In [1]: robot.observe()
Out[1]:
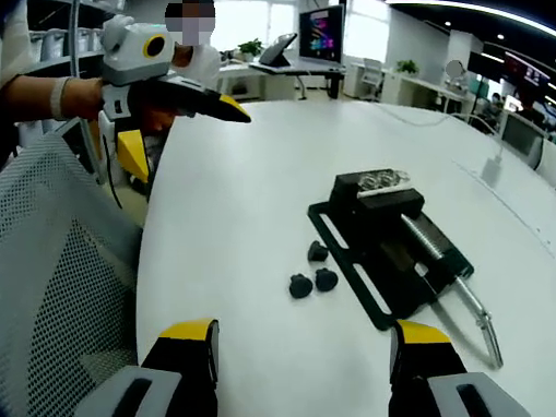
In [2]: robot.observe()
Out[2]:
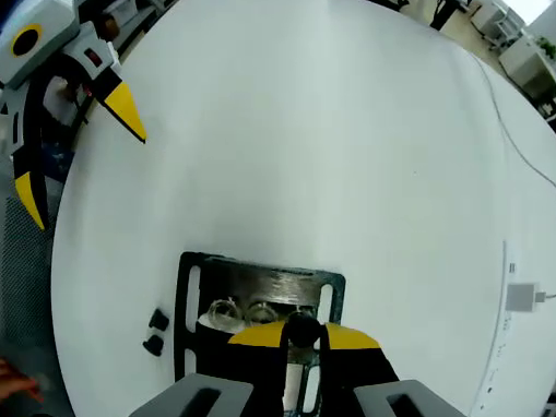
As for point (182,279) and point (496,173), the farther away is point (496,173).
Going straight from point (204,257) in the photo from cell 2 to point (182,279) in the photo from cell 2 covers three centimetres.
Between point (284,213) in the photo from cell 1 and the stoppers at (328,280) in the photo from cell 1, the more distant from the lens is point (284,213) in the photo from cell 1.
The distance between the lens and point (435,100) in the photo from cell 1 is three hundred nineteen centimetres.
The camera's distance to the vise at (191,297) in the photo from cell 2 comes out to seventeen centimetres.
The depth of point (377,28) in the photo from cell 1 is three hundred thirty-three centimetres.
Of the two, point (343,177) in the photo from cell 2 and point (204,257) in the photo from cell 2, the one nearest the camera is point (204,257) in the photo from cell 2.
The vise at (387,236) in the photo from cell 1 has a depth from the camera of nineteen centimetres.
